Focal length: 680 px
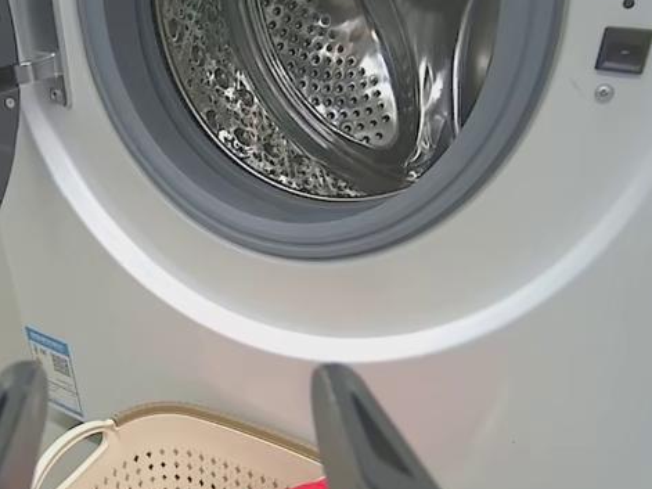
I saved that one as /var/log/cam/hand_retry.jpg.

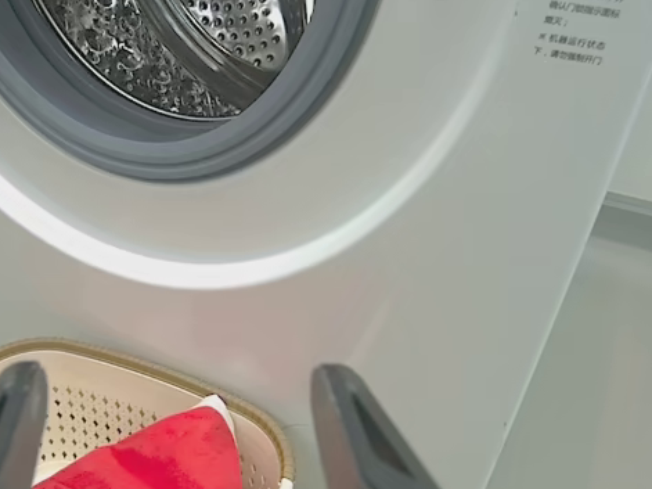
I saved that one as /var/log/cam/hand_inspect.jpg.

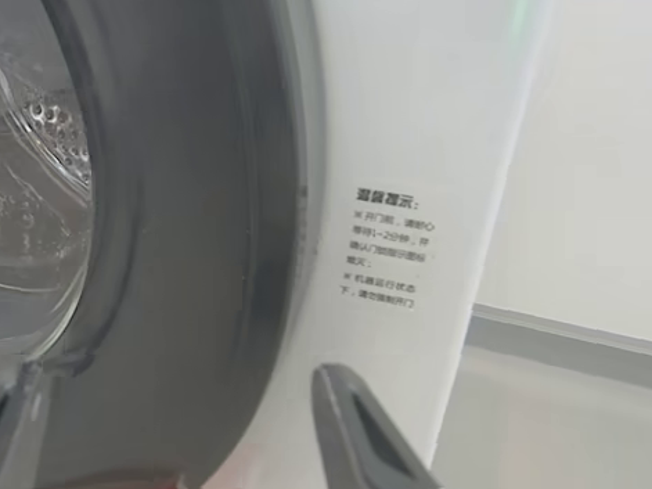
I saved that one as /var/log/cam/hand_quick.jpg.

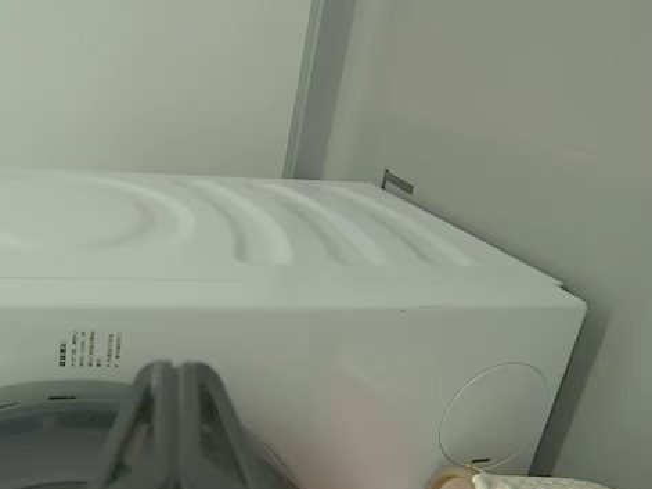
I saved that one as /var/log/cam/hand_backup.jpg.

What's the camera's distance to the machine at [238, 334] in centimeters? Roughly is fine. 48
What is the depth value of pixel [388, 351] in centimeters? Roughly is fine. 52
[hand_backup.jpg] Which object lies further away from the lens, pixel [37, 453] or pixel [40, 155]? pixel [40, 155]
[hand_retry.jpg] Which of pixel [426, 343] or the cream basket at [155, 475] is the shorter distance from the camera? pixel [426, 343]
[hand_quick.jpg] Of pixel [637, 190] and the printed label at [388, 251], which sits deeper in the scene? pixel [637, 190]
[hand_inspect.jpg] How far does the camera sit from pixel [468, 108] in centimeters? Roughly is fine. 37
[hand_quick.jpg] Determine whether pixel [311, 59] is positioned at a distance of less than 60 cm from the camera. Yes
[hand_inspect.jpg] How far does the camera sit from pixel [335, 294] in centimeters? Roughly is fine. 43
